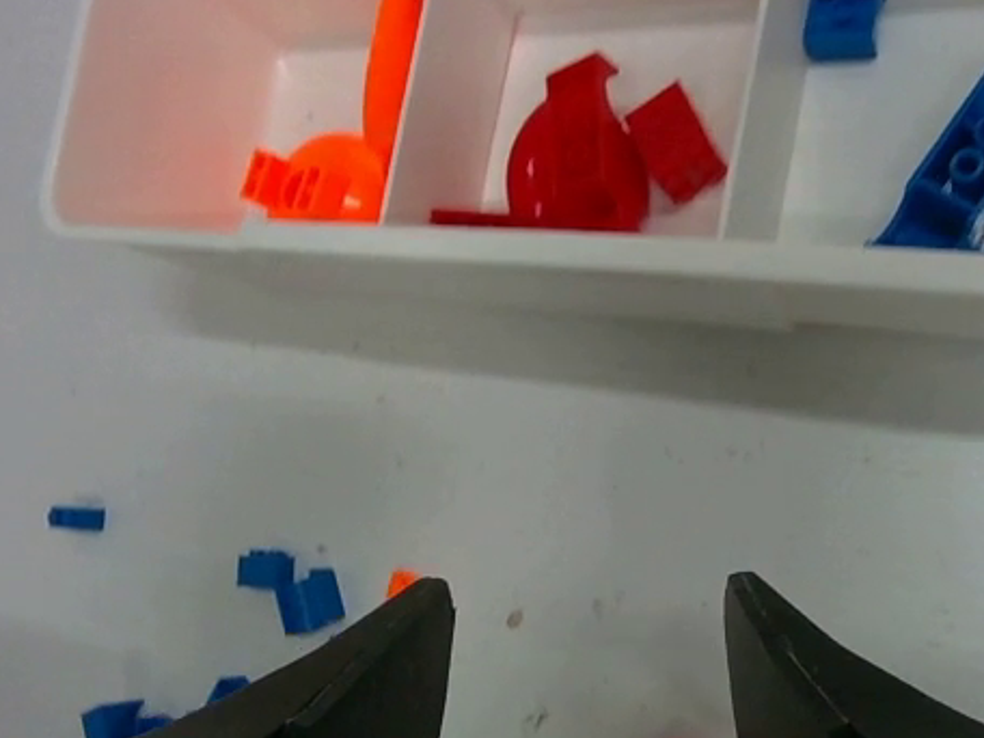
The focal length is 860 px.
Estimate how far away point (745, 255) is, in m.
0.14
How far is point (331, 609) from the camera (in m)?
0.25
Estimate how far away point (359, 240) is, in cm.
18.1
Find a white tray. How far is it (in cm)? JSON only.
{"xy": [208, 61], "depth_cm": 26.2}
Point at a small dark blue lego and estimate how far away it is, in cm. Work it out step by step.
Pixel: (844, 1)
Edge pixels: (808, 16), (879, 16)
Apparent size = 879 - 808 = 71 px
Actual size: about 1.6 cm
Distance = focal length * actual size / apparent size = 860 * 1.6 / 71 = 19.4 cm
